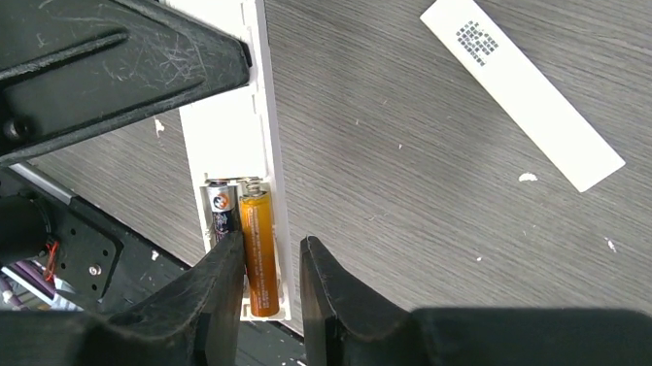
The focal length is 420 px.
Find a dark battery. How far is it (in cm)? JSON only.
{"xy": [221, 192], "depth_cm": 14.2}
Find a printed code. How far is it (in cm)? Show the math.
Location: (475, 40)
Edge pixels: (462, 27), (488, 54)
Apparent size = sqrt((488 - 462)^2 + (54 - 27)^2) = 37 px
Physical size: about 2.4 cm
Distance = focal length * physical size / apparent size = 420 * 2.4 / 37 = 27.2 cm
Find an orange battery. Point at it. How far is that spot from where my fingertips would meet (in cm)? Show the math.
Where the fingertips would meet: at (270, 244), depth: about 14.9 cm
Orange battery: at (255, 202), depth: about 13.9 cm
Ahead = object depth - fingertip depth = 13.9 - 14.9 = -1.0 cm
Right of the fingertips: about -0.5 cm
Down from the fingertips: about -1.5 cm
Total distance = sqrt(ahead^2 + right^2 + down^2) = sqrt((-1.0)^2 + (-0.5)^2 + (-1.5)^2) = 1.9 cm
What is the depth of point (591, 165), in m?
0.255
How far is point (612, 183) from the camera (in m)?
0.255
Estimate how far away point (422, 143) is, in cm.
28.8
